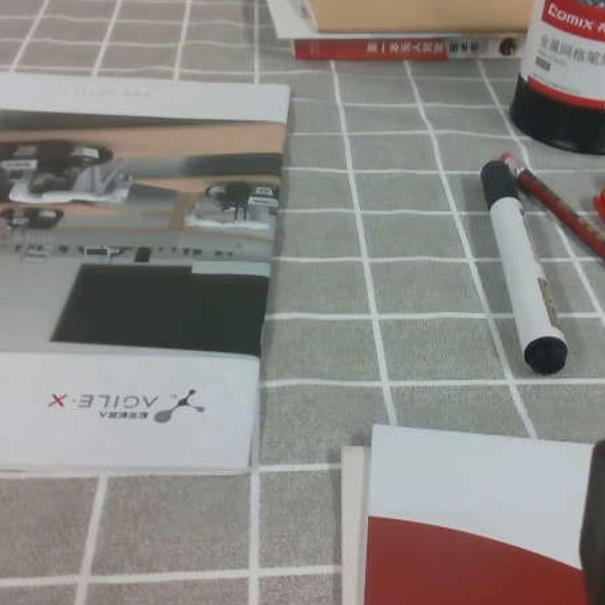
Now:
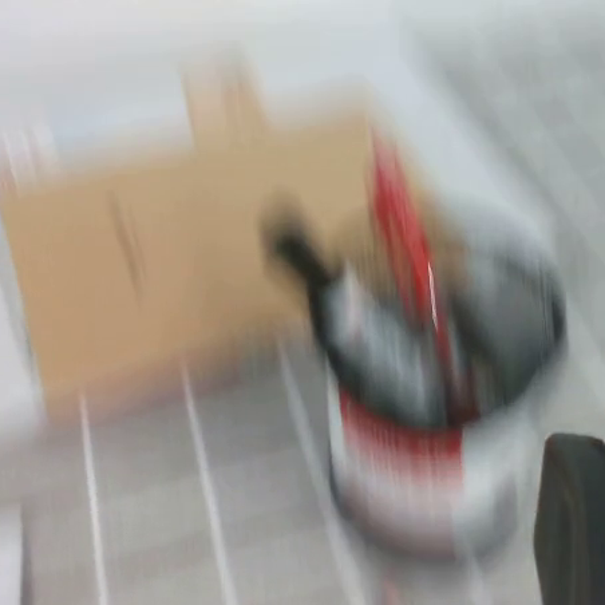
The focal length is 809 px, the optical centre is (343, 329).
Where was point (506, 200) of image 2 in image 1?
out of view
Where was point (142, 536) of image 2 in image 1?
[371, 114]
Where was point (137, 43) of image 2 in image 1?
out of view
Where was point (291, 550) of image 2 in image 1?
[477, 137]
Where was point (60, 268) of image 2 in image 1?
out of view
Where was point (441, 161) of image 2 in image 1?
out of view
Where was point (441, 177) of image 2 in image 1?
out of view
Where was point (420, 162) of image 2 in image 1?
out of view
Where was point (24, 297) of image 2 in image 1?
out of view
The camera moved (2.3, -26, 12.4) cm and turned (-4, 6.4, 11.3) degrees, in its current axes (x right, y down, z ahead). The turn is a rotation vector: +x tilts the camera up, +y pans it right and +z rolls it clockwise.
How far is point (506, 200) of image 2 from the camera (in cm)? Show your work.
In image 1: out of view, so can't triangulate
Depth by eye ≈ 54.7 cm
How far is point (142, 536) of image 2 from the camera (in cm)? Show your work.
In image 1: (371, 114)
Lens distortion: small
Without the rotation = (371, 114) rotated by (4, -6.4, -11.3) degrees = (231, 59)
Parallax in y = 59 - 536 = -477 px
Pixels from centre = 59 - 329 = -270 px
Depth = (focal length · move down - pixels from centre · move ahead) / parallax = (809 · (-26) - (-270) · 12.4) / (-477) = (-21034 - (-3348)) / (-477) = -17686 / (-477) = 37.1 cm
